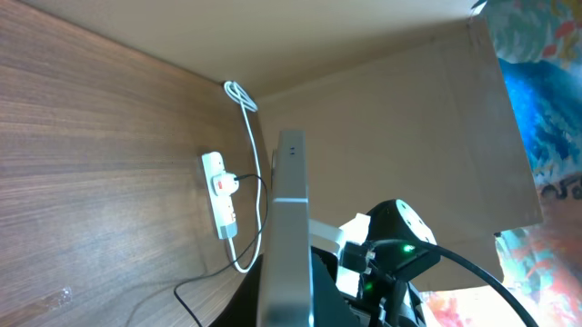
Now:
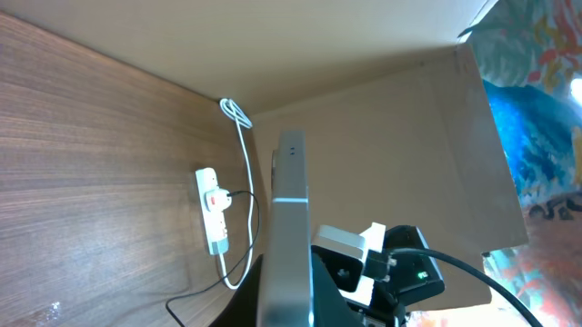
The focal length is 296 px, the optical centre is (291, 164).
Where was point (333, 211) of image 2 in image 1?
[341, 193]
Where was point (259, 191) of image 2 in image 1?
[266, 175]
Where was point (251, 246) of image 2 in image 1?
[260, 231]
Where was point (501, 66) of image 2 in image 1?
[515, 41]
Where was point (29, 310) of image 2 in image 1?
[40, 295]
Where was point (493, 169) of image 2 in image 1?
[507, 147]
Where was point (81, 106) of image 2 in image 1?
[81, 90]
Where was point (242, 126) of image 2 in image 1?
[247, 109]
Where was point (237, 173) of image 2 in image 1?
[244, 157]
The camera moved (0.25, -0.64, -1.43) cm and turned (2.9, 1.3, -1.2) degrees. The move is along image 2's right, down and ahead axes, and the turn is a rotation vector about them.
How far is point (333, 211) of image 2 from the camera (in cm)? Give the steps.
Same point in image 1: (341, 193)
Lens distortion: small
Without the rotation = (341, 193) rotated by (-2.9, -1.3, 1.2) degrees = (334, 209)
Shift in y = 209 − 211 = -2 px, too small to triangulate
Depth by eye ≈ 102.6 cm
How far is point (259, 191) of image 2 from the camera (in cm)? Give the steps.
Same point in image 1: (266, 175)
Lens distortion: small
Without the rotation = (266, 175) rotated by (-2.9, -1.3, 1.2) degrees = (259, 189)
Shift in y = 189 − 191 = -2 px, too small to triangulate
Depth by eye ≈ 103.7 cm
